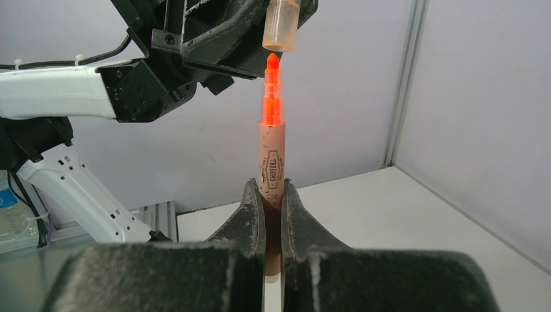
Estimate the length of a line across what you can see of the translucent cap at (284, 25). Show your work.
Physical size ~ 1.3 cm
Edge pixels: (265, 22), (297, 27)
Size in the image = sqrt((297 - 265)**2 + (27 - 22)**2) = 32 px
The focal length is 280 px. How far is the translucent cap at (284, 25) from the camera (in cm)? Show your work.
Distance = focal length * physical size / size in the image = 280 * 1.3 / 32 = 11.4 cm
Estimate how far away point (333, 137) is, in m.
0.875
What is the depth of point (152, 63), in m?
0.259
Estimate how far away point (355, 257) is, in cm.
3.4
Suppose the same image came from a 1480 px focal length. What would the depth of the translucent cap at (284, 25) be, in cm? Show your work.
Distance = focal length * physical size / size in the image = 1480 * 1.3 / 32 = 60.1 cm
